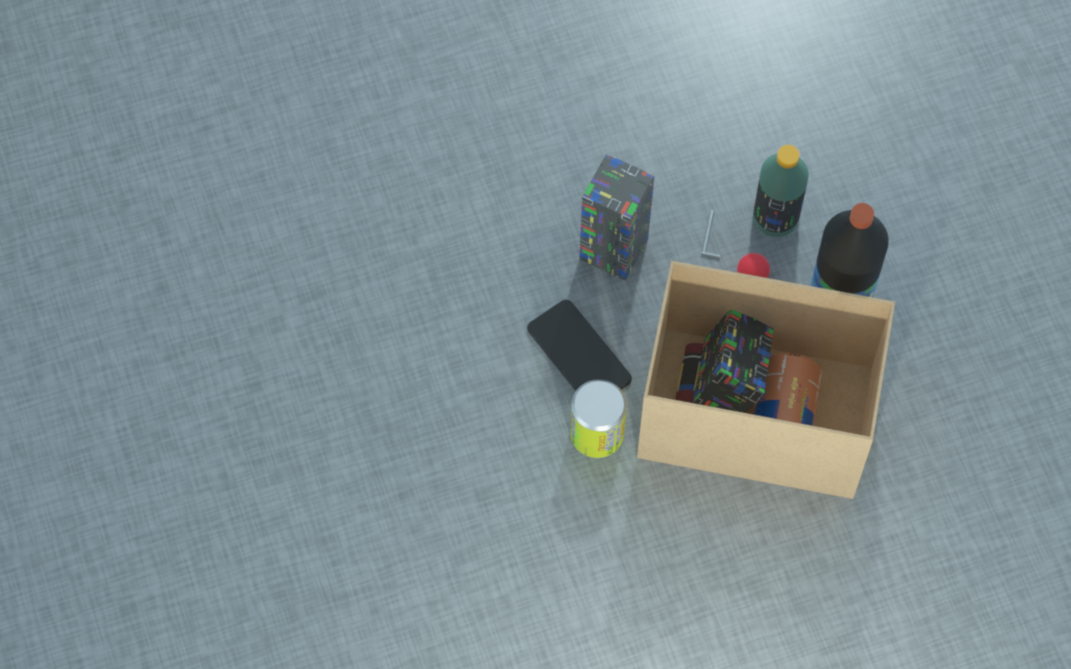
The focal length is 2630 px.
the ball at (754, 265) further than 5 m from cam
No.
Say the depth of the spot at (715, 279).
3.51 m.
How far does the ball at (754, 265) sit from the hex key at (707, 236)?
0.10 m.
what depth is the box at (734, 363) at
3.51 m.
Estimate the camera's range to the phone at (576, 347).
3.67 m.
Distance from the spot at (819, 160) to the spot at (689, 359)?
0.39 m.
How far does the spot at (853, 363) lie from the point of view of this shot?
3.66 m.
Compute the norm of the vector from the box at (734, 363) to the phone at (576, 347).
0.26 m.
